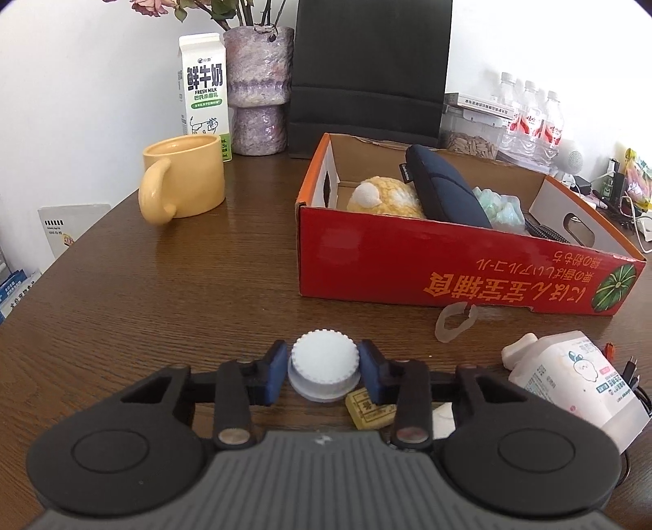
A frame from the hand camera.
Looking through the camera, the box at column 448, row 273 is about 0.191 meters away.
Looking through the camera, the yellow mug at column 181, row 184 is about 0.285 meters away.
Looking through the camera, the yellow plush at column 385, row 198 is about 0.221 meters away.
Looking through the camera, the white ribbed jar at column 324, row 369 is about 0.140 meters away.
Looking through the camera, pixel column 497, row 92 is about 0.470 meters away.
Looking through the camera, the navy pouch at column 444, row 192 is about 0.211 meters away.
